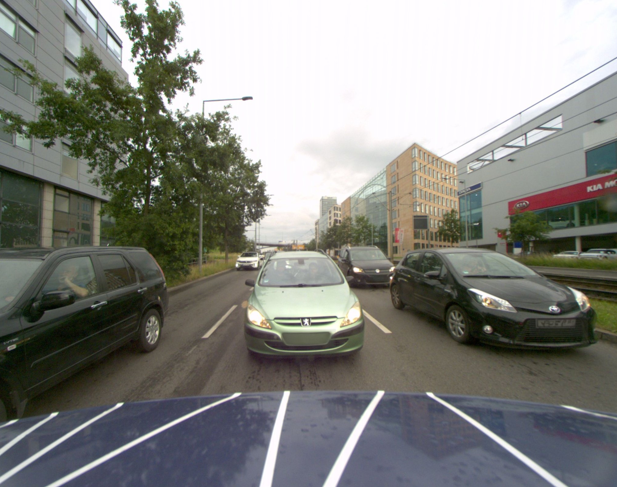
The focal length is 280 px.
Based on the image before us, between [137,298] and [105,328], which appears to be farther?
[137,298]

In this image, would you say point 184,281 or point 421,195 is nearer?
point 184,281

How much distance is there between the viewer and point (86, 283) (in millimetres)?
2990

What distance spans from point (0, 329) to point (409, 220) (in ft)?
258

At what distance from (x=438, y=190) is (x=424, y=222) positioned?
1500 inches

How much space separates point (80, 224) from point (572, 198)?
173ft

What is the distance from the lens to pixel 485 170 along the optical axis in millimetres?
50395

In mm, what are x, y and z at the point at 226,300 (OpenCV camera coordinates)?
(-2802, 1950, 9211)

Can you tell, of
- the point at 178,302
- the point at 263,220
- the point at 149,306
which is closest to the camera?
the point at 149,306

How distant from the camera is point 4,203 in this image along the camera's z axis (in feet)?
53.3

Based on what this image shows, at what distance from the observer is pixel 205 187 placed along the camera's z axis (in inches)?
484

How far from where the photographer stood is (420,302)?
560 cm

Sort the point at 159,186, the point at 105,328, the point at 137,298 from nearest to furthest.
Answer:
1. the point at 105,328
2. the point at 137,298
3. the point at 159,186

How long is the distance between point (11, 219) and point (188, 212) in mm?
14249

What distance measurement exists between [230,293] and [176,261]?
3.41 meters

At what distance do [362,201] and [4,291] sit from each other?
1232 inches

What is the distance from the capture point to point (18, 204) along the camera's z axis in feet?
55.9

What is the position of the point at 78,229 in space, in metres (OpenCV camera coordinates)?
(-19.36, -1.14, 21.96)

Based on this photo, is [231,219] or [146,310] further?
[231,219]

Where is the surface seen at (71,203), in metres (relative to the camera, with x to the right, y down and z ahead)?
(-19.42, -3.27, 21.45)

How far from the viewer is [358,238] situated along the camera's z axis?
78.5 metres

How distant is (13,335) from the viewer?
6.87ft

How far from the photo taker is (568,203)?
120 feet
